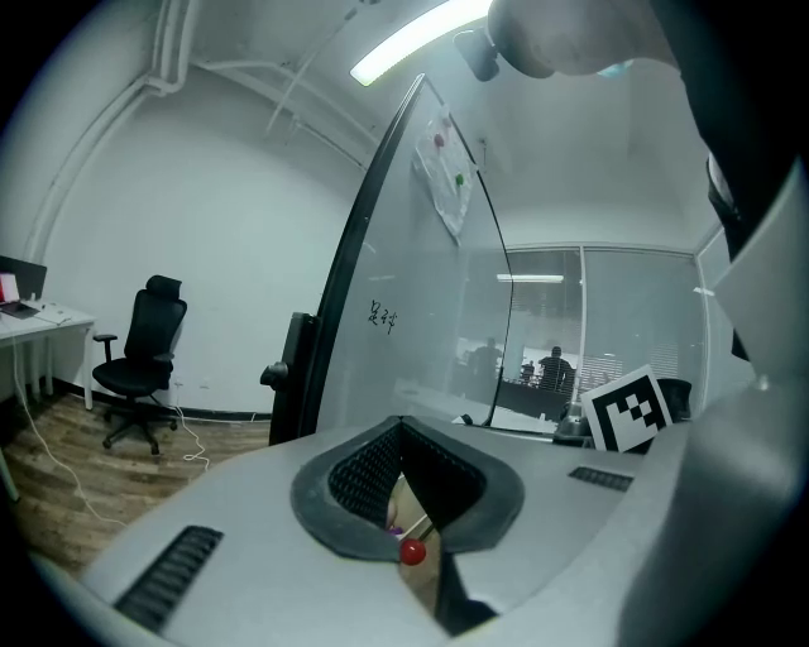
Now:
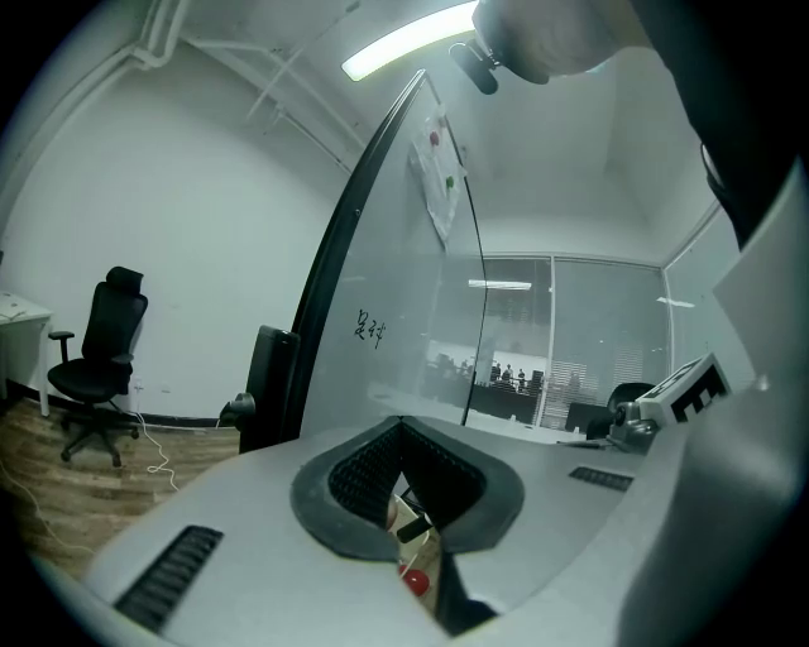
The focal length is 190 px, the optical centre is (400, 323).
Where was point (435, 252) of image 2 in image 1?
[447, 248]
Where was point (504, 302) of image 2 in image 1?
[535, 296]
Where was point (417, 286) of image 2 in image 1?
[430, 279]
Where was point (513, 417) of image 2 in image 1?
[543, 416]
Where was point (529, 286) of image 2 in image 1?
[559, 278]
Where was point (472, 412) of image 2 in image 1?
[500, 410]
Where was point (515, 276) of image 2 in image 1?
[543, 268]
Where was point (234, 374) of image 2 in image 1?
hidden
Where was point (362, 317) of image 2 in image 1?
[374, 306]
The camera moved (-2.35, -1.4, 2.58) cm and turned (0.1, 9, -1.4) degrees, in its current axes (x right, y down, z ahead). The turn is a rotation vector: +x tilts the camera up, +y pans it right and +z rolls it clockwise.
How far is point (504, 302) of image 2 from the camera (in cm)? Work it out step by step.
Match in image 1: (535, 296)
Lens distortion: too large to triangulate
Depth ≈ 174.8 cm
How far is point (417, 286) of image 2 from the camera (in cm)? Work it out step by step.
Match in image 1: (430, 279)
Lens distortion: small
With the camera's turn undone = (430, 279) rotated by (-0.1, -9, 1.4) degrees = (401, 280)
Disparity in x = 401 - 417 = -16 px
Pixels from centre = 401 - 400 = 1 px
Depth = (focal length · move right - pixels from centre · move ahead) / disparity = (190 · (-2.35) - 1 · 2.58) / (-16) = (-446.5 - 2.58) / (-16) = -449.08 / (-16) = 28.1 cm
